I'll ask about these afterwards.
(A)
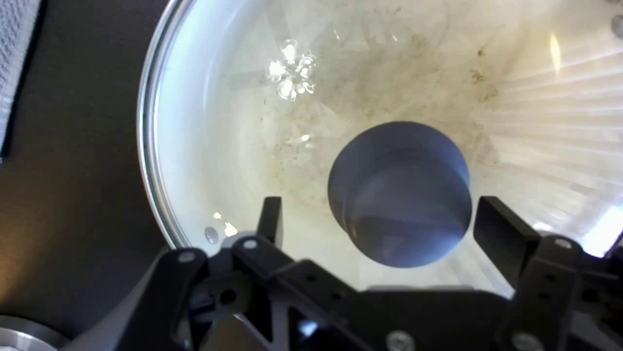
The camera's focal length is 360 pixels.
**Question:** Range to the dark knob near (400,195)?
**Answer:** 14.0 cm.

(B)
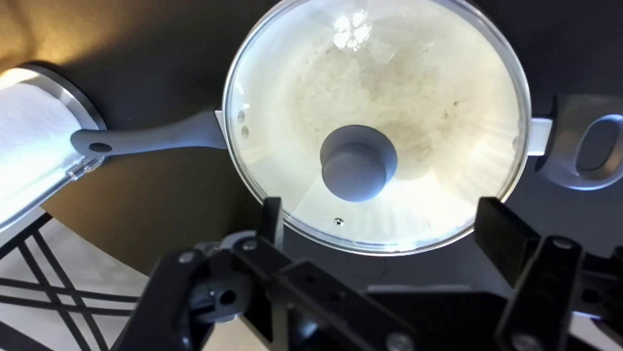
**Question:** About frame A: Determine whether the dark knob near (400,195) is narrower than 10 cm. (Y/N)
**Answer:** Y.

